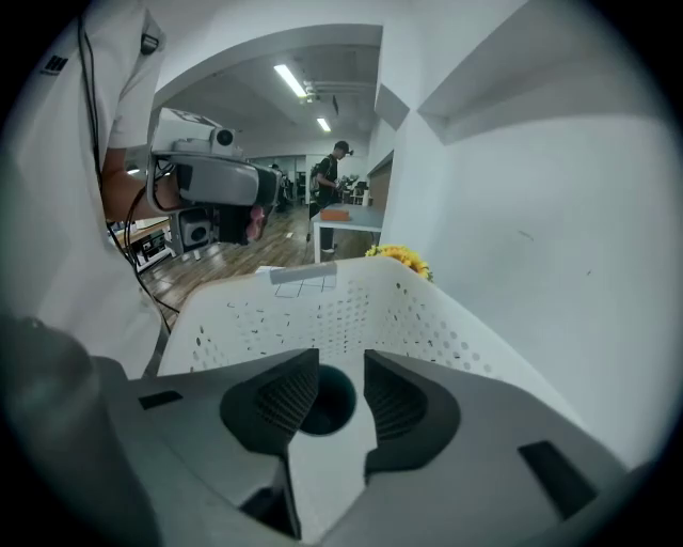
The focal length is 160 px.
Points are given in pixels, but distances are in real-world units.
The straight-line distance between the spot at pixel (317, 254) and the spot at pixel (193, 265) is 222.5 cm.
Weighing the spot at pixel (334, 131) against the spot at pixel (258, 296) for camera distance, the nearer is the spot at pixel (258, 296).
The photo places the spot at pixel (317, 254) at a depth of 161.0 cm.
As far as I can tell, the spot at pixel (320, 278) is 20.4 cm from the camera.
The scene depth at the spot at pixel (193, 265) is 208.2 cm.
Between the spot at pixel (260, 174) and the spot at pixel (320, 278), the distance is 14.0 cm.
